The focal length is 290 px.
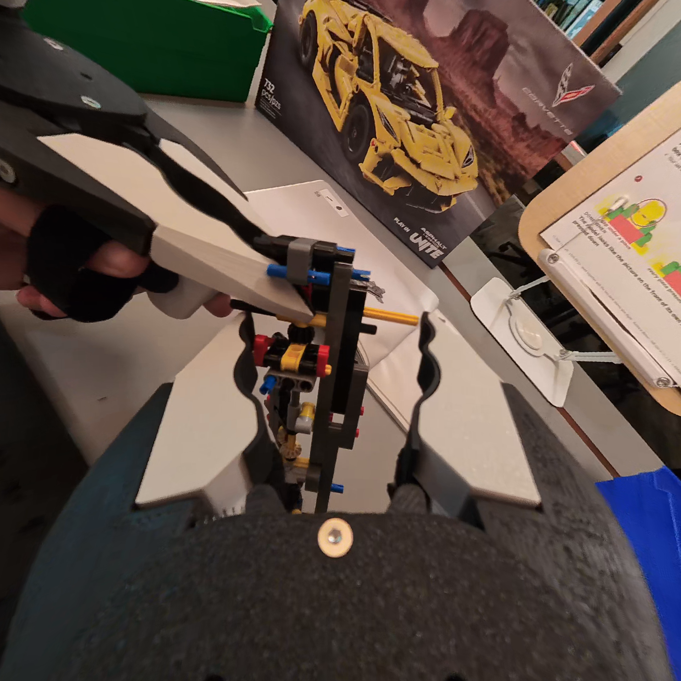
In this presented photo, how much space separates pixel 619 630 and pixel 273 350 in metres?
0.120

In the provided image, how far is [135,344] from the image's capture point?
0.740 feet

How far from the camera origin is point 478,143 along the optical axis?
35.1 centimetres

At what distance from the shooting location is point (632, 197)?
0.332 meters

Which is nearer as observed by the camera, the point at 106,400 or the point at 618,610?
the point at 618,610

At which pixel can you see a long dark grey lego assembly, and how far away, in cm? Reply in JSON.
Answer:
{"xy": [341, 368], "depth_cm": 14.0}

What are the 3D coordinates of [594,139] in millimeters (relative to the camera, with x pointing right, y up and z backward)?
(1979, 1562, -2221)

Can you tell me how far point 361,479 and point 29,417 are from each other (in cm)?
23.6

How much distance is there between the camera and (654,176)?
1.053 feet

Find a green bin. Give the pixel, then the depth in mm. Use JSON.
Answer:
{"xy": [147, 48], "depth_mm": 314}

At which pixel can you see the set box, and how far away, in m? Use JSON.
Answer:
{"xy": [424, 110], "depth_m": 0.356}

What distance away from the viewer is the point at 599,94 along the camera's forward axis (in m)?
0.287

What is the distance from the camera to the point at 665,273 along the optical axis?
1.084 feet

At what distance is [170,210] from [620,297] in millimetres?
473

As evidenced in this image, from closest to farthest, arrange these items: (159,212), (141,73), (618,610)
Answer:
(618,610)
(159,212)
(141,73)

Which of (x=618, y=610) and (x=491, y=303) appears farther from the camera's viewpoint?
(x=491, y=303)

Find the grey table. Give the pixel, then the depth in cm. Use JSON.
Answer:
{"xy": [228, 129], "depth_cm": 39.9}

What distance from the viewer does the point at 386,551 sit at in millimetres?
48

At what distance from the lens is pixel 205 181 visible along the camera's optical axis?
12.9cm

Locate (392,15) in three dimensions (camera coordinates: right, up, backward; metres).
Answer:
(0.058, 0.362, -0.318)

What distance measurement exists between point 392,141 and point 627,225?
0.305 m
